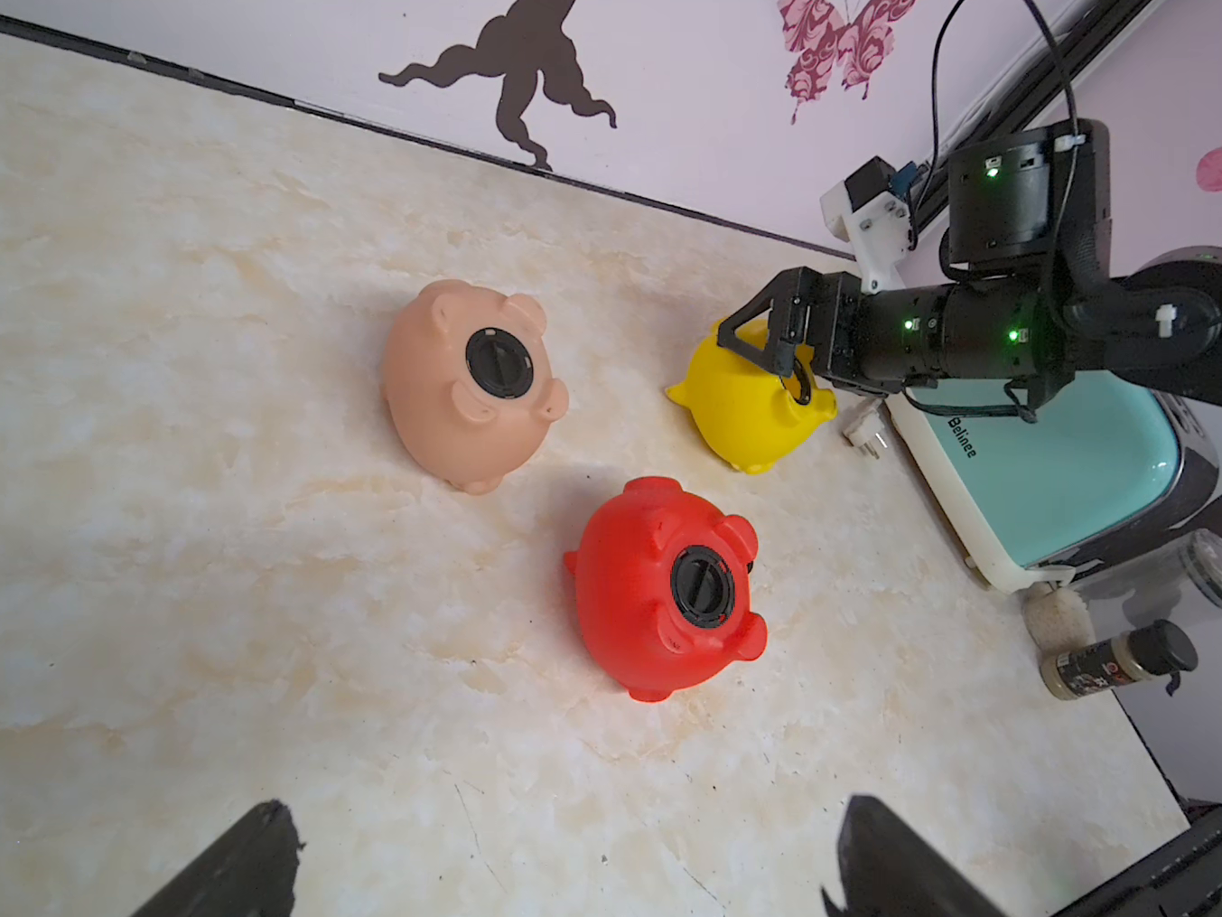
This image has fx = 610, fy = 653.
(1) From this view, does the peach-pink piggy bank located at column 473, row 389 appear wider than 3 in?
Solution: Yes
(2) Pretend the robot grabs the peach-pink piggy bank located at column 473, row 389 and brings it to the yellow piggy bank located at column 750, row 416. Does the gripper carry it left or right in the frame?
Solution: Right
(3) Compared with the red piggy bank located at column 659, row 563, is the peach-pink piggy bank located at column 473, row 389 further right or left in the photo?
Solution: Left
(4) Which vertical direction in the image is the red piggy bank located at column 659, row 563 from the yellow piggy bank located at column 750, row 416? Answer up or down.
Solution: Down
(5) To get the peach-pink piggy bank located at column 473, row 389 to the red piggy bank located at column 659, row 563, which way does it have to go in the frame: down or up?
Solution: Down
